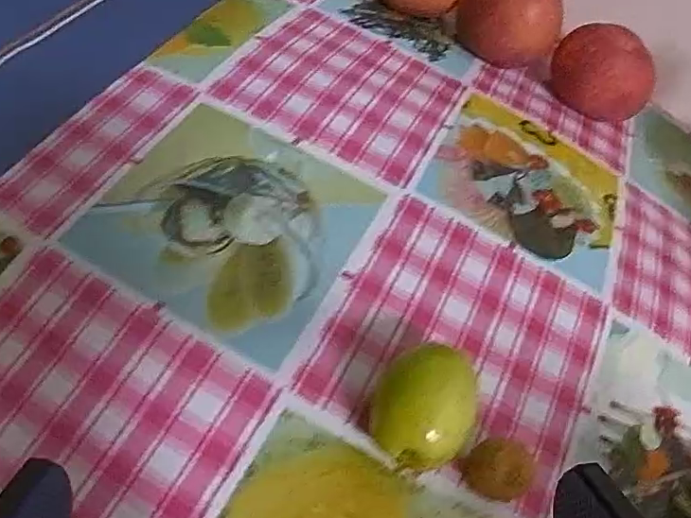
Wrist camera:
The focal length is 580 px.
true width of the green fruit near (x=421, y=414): 1.5 inches
